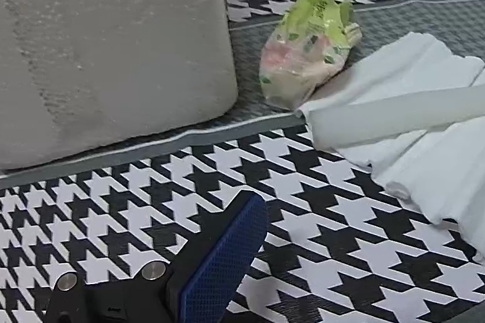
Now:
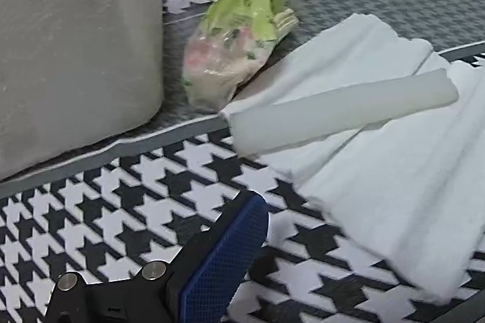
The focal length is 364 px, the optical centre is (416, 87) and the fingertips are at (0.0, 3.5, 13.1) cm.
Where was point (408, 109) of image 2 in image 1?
[468, 115]
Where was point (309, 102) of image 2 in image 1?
[381, 105]
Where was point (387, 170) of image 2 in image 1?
[453, 165]
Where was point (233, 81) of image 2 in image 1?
[312, 82]
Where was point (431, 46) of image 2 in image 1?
[482, 63]
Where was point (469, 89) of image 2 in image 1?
out of view
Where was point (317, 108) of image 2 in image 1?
[389, 110]
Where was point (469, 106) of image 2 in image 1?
out of view
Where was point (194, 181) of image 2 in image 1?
[272, 170]
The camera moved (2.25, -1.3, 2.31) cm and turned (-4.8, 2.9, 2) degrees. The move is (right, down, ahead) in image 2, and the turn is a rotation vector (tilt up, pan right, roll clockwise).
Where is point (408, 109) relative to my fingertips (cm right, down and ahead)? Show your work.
Match in image 1: (468, 115)
Lens distortion: small
With the camera's turn undone = (468, 115) rotated by (4.8, -2.9, -2) degrees = (450, 83)
Disparity in x = 450 − 408 = 42 px
Pixels from centre = 450 − 416 = 34 px
Depth = (focal length × move right − pixels from centre × move ahead) ÷ disparity = (364 × 2.25 − 34 × 2.31) ÷ 42 = (819 − 78.54) ÷ 42 = 740.46 ÷ 42 = 17.6 cm
Right of the camera = (x − centre x) × depth ÷ focal length = (408 − 416) × 17.6 ÷ 364 = -0.4 cm
Down from the camera = (y − centre y) × depth ÷ focal length = (109 − 87) × 17.6 ÷ 364 = 1.1 cm
Offset = (right, down, depth) − fingertips = (-0.4, 1.1, 17.6) − (0.0, 3.5, 13.1) = (-0.4, -2.4, 4.5) cm
If I closed now, would that point be between the fingertips? no
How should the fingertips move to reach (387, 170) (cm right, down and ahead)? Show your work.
Match in image 1: (453, 165)
Lens distortion: small
With the camera's turn undone = (453, 165) rotated by (4.8, -2.9, -2) degrees = (436, 132)
Disparity in x = 436 − 387 = 49 px
Pixels from centre = 436 − 416 = 20 px
Depth = (focal length × move right − pixels from centre × move ahead) ÷ disparity = (364 × 2.25 − 20 × 2.31) ÷ 49 = (819 − 46.2) ÷ 49 = 772.8 ÷ 49 = 15.8 cm
Right of the camera = (x − centre x) × depth ÷ focal length = (387 − 416) × 15.8 ÷ 364 = -1.3 cm
Down from the camera = (y − centre y) × depth ÷ focal length = (170 − 87) × 15.8 ÷ 364 = 3.6 cm
Offset = (right, down, depth) − fingertips = (-1.3, 3.6, 15.8) − (0.0, 3.5, 13.1) = (-1.3, 0.1, 2.7) cm
If I closed now, would that point be between the fingertips? no
